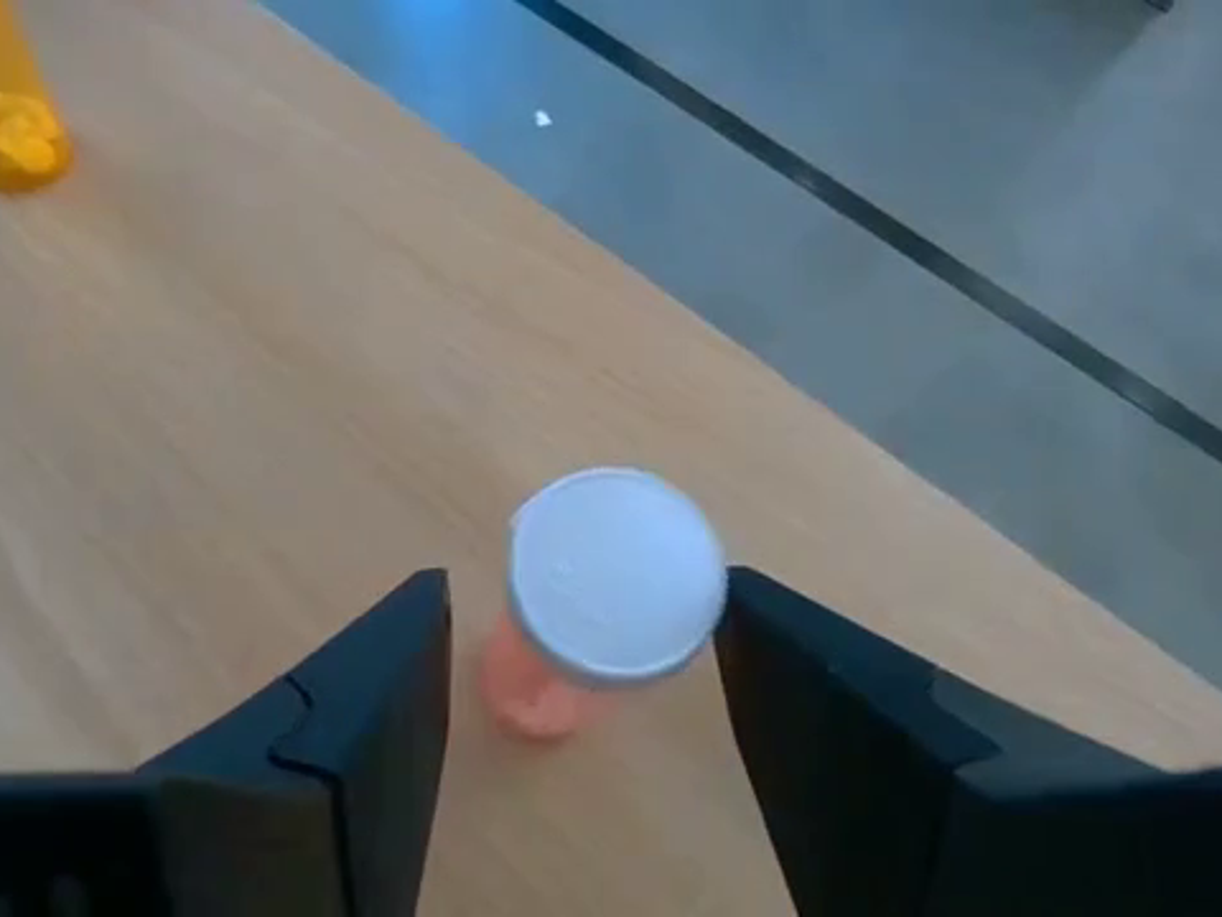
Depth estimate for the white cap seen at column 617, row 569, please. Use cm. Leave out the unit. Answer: 10
